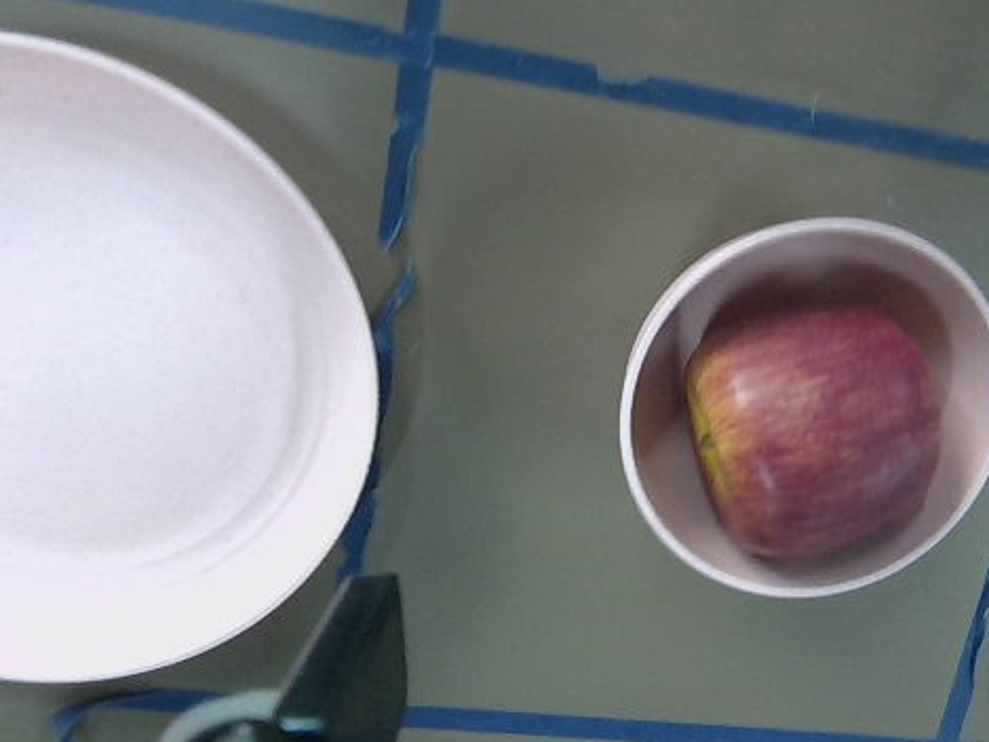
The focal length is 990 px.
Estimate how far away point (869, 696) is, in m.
0.387
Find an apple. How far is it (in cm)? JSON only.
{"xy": [810, 401], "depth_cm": 27.2}
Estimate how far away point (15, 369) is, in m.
0.300
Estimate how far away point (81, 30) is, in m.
0.281
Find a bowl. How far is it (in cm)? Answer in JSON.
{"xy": [840, 262], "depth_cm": 30.2}
